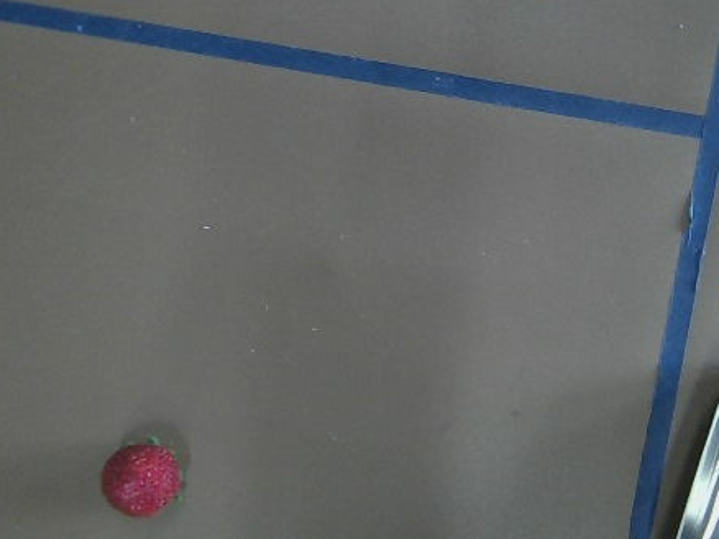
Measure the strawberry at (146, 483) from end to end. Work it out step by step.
Real size ≈ 3.1 cm
Opposite edges: (115, 452), (166, 503)
Apparent size = √((166 − 115)² + (503 − 452)²) = 72 px
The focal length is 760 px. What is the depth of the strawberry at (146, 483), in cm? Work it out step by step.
Depth = focal length × real size ÷ apparent size = 760 × 3.1 ÷ 72 = 32.7 cm
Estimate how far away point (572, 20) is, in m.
0.331
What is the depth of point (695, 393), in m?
0.332
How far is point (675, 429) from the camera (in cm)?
33.2
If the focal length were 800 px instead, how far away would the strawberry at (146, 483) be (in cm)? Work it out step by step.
Depth = focal length × real size ÷ apparent size = 800 × 3.1 ÷ 72 = 34.4 cm
